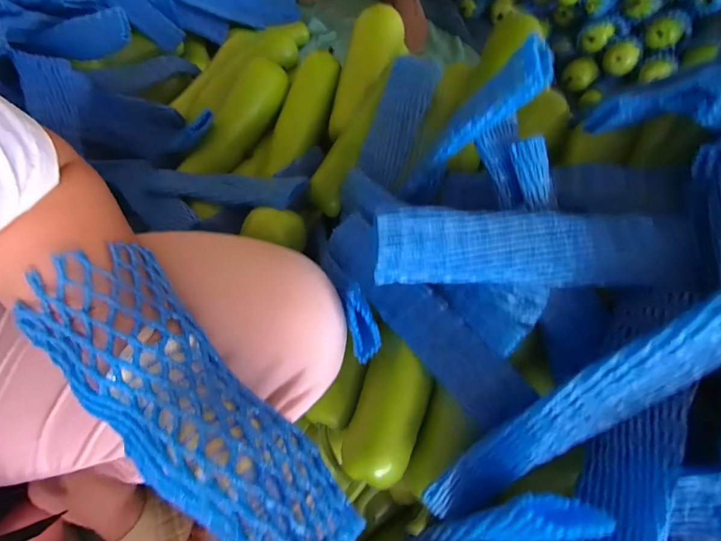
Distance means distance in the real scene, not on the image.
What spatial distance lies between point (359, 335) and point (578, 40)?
90.4 centimetres

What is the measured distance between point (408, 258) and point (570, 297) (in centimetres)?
13.9

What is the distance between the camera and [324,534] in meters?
0.175

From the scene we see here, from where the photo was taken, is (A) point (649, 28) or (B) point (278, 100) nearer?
(B) point (278, 100)

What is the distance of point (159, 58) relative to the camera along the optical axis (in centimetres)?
65.3

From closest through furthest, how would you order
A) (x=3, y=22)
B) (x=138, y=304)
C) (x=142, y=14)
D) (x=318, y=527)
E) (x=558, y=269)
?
(x=318, y=527) → (x=138, y=304) → (x=558, y=269) → (x=3, y=22) → (x=142, y=14)

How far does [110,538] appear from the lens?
1.417 ft

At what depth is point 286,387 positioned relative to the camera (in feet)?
0.861

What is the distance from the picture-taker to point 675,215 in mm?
282

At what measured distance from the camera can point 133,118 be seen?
0.558 metres

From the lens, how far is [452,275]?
0.273 m

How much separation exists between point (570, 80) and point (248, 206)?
85.2 centimetres

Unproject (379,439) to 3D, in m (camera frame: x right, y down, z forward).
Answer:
(0.016, 0.139, 0.313)

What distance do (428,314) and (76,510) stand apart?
0.446 m

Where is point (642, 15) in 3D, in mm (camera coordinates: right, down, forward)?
(582, -528, 779)

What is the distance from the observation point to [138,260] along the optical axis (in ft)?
0.801

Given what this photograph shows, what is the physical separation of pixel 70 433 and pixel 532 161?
0.405 metres

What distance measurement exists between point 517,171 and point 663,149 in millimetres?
172

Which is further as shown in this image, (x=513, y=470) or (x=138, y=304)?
(x=513, y=470)

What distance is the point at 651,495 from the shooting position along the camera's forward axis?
252 mm

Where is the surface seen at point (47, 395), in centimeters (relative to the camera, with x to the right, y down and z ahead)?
(-22.7, 9.0, 27.4)

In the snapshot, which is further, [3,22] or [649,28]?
[649,28]

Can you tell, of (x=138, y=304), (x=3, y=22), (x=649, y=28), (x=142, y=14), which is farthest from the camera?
(x=649, y=28)
